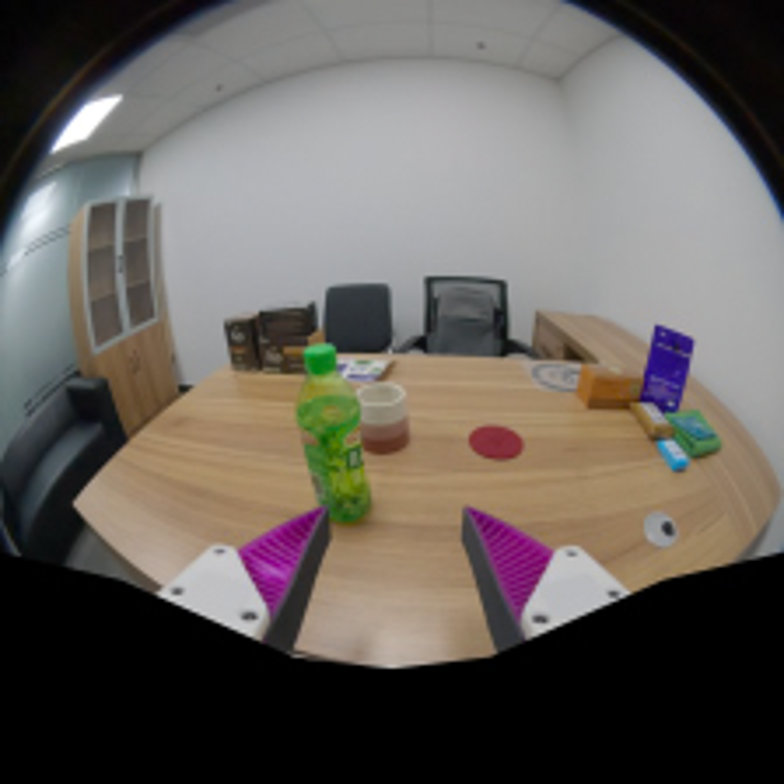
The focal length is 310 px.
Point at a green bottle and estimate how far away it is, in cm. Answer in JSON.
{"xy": [327, 407], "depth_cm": 27.2}
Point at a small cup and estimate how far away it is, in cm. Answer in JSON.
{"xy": [386, 418], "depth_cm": 42.2}
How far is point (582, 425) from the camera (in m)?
0.478
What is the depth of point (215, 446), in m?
0.456
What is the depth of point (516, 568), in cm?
8.8
